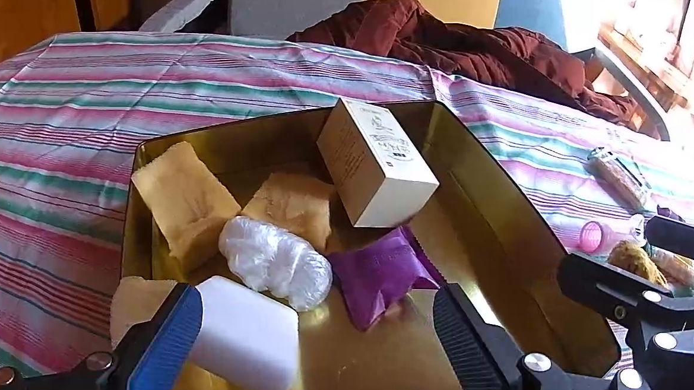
If the robot picked up the cream box near (371,164), it would carry it to the white block near (247,333) by moving it to the left in the frame.
The horizontal direction the white block near (247,333) must move in the image to reach the gold tin tray near (502,199) is right.
Pushing the white block near (247,333) to the gold tin tray near (502,199) moves it, in depth from the camera, farther
Which way the purple packet near (379,276) moves to reach the white block near (247,333), left or right in the image: left.
the cream box near (371,164) is the destination; in depth from the camera, the white block near (247,333) goes farther
Looking at the image, the purple packet near (379,276) is positioned relative to the gold tin tray near (502,199) in this vertical direction: down.
